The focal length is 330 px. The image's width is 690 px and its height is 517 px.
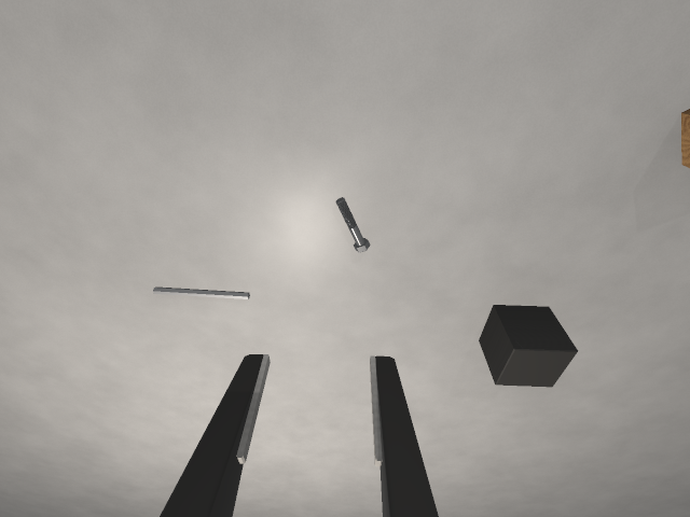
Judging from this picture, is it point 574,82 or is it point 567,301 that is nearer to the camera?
point 574,82

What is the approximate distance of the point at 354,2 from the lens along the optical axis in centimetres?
14.4

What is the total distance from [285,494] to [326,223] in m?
0.50

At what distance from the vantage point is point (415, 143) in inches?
7.10

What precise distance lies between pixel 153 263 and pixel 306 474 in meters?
0.39

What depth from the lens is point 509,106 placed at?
0.17m

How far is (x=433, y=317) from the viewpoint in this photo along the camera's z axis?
0.26m

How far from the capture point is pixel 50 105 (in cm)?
17.4

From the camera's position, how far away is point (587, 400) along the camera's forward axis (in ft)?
1.07

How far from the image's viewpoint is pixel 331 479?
471 mm

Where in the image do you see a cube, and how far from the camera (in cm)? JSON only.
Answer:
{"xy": [525, 346], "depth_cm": 22.0}

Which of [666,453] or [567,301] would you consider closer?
[567,301]

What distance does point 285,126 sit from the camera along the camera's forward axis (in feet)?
0.58

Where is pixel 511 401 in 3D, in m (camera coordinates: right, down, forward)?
(0.170, 0.146, 0.333)

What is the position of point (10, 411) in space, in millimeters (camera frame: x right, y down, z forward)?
(-389, 179, 378)

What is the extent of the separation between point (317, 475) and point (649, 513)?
53.0 cm

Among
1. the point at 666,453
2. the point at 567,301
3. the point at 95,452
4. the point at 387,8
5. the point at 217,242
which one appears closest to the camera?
the point at 387,8

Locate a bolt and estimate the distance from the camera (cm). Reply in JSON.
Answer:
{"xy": [353, 226], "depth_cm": 20.5}

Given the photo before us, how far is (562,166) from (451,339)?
15.7 cm
